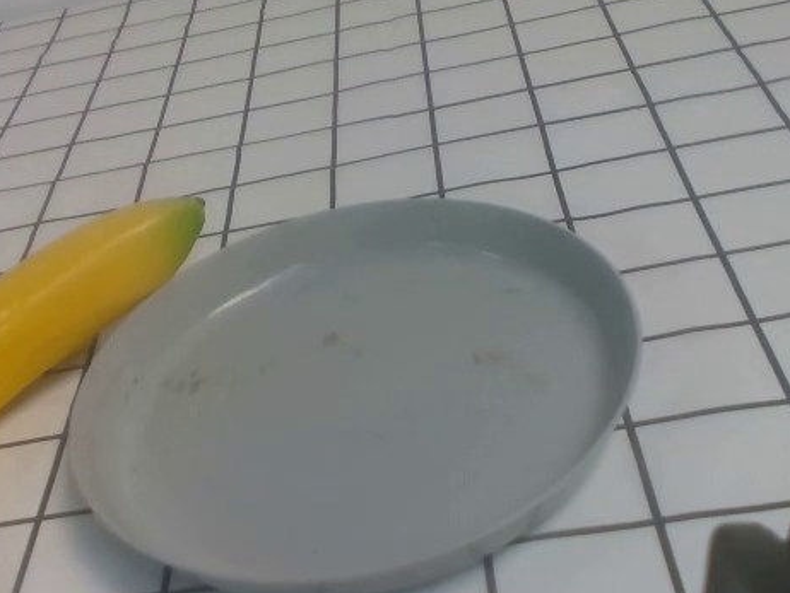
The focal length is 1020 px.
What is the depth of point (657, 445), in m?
0.302
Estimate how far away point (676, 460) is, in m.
0.297
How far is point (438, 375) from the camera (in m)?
0.340
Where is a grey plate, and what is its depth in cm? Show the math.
Pixel: (377, 388)
Edge pixels: (73, 472), (637, 331)
Size in pixels = sqrt((637 - 73)**2 + (472 - 331)**2) = 581 px
True size ~ 17.9 cm
Distance = focal length * true size / size in pixels = 1020 * 17.9 / 581 = 31.4 cm
